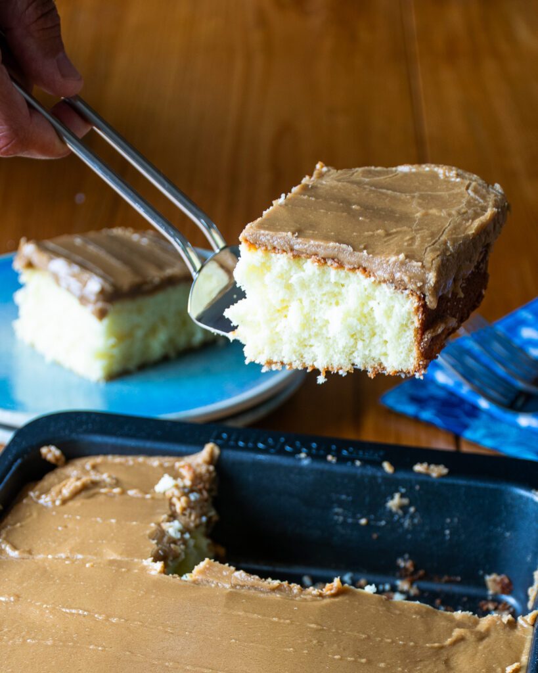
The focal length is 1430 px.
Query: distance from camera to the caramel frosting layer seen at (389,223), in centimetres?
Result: 38.9 cm.
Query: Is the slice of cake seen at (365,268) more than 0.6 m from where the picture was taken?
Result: No.
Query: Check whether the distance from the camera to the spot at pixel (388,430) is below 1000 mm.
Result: Yes.
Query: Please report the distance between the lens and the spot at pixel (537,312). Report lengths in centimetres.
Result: 57.5 cm.
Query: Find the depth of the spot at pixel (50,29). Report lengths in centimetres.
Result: 45.5 cm.
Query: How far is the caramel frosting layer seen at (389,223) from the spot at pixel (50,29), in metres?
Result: 0.139 m.
